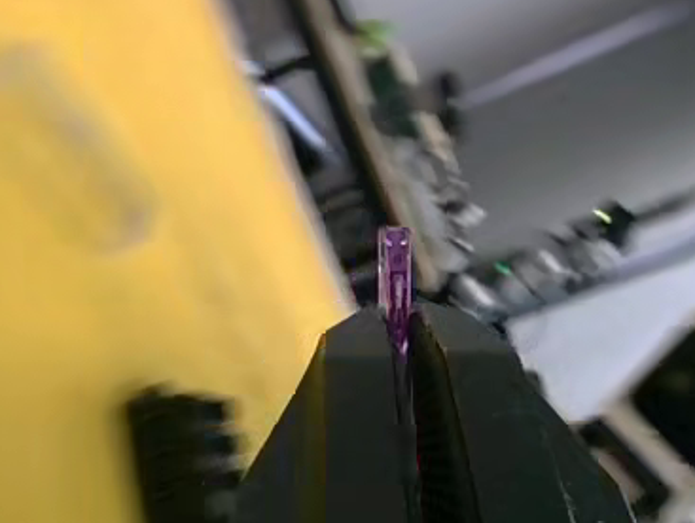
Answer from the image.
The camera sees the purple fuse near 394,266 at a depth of 3.8 in.
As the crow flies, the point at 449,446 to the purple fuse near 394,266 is 1.3 in.
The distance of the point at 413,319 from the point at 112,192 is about 10.7 in.
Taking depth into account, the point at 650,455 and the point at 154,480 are 7.0 in apart.
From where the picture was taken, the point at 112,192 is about 13.2 in away.
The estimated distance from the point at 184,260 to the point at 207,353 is 2.1 in.
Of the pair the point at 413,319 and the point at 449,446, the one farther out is the point at 413,319.
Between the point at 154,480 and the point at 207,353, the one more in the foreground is the point at 154,480.
